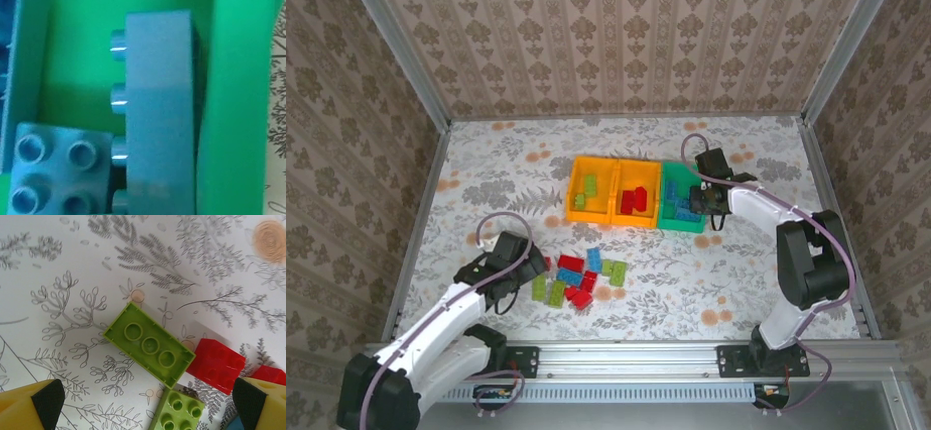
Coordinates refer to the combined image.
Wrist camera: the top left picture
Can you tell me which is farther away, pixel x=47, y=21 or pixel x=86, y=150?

Pixel x=47, y=21

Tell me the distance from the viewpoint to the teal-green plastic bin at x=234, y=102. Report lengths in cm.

6.6 cm

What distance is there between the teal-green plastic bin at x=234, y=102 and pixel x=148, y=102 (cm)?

5.1 cm

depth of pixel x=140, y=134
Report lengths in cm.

11.4 cm

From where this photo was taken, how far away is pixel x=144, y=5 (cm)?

14.9 cm

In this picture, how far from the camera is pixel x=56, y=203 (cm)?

12.8 cm

